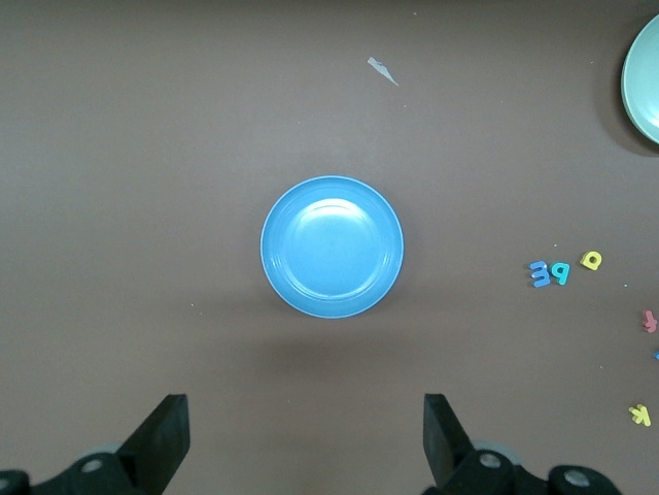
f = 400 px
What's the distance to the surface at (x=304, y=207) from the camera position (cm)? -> 56.0 cm
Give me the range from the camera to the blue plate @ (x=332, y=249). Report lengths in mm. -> 568 mm
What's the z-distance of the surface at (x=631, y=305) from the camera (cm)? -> 59.1 cm
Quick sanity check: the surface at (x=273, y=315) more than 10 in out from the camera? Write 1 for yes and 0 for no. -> 1
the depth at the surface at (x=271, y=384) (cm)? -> 59.6 cm
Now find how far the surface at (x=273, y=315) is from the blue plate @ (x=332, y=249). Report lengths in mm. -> 130 mm
